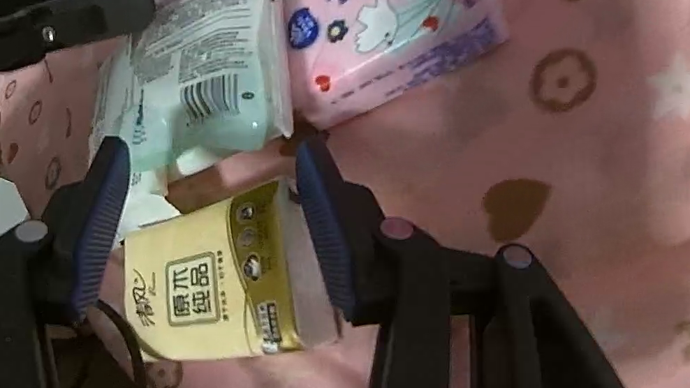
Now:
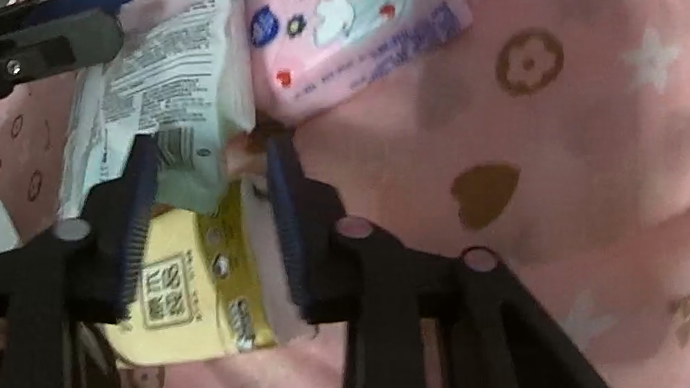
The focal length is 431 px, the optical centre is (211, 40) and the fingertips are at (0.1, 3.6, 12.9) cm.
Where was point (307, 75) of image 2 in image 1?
[346, 81]
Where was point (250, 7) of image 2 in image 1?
[288, 7]
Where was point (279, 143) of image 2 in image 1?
[311, 146]
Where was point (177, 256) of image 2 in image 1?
[207, 255]
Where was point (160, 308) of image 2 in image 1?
[185, 306]
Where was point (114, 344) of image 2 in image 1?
[142, 336]
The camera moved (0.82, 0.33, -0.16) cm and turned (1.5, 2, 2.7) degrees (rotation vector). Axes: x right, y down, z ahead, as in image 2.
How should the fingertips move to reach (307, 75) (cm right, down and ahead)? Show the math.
In image 1: (346, 81)
Lens distortion: too large to triangulate
Estimated depth ~ 12.6 cm
Right of the camera = (x - centre x) * depth / focal length = (307 - 211) * 12.6 / 431 = 2.8 cm
Down from the camera = (y - centre y) * depth / focal length = (75 - 40) * 12.6 / 431 = 1.0 cm
Offset = (right, down, depth) - fingertips = (2.8, 1.0, 12.6) - (0.1, 3.6, 12.9) = (2.7, -2.6, -0.3) cm
Between the fingers? no
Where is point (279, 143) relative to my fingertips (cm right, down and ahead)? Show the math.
In image 1: (311, 146)
Lens distortion: too large to triangulate
Estimated depth ~ 11.1 cm
Right of the camera = (x - centre x) * depth / focal length = (279 - 211) * 11.1 / 431 = 1.8 cm
Down from the camera = (y - centre y) * depth / focal length = (143 - 40) * 11.1 / 431 = 2.7 cm
Offset = (right, down, depth) - fingertips = (1.8, 2.7, 11.1) - (0.1, 3.6, 12.9) = (1.7, -0.9, -1.8) cm
Between the fingers? maybe
